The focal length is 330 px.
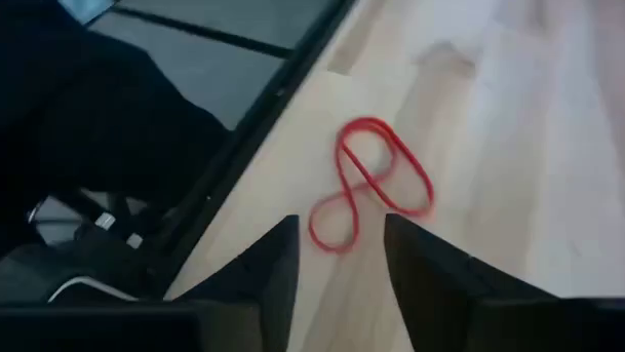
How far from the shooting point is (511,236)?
5.84 inches

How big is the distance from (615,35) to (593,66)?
3.6 cm

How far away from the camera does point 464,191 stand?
161 mm

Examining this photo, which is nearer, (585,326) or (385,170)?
(585,326)

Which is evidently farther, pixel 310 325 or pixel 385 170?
pixel 385 170

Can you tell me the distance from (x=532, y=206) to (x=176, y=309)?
0.168 m

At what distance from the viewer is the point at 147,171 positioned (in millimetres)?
171

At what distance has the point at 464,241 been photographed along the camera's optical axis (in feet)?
0.487

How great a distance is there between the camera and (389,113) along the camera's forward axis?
19.0 cm

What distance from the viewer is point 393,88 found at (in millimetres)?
200

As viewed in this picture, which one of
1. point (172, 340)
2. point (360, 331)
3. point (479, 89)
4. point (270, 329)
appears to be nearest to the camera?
point (172, 340)

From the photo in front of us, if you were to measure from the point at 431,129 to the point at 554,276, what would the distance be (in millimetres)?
89

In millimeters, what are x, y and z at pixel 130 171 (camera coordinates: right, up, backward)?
(-92, 2, -170)

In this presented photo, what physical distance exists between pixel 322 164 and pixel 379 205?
0.036 m

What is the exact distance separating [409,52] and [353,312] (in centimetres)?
16.4

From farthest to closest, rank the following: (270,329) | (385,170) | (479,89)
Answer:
1. (479,89)
2. (385,170)
3. (270,329)

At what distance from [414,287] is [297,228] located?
35mm

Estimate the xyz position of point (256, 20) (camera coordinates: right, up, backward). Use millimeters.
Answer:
(-41, 114, -245)

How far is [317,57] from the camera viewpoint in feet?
0.717

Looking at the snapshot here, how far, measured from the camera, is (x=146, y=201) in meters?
0.161

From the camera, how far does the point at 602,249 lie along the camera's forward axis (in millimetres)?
142

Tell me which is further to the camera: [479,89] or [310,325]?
[479,89]

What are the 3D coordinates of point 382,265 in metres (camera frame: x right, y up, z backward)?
(0.031, -0.039, -0.146)
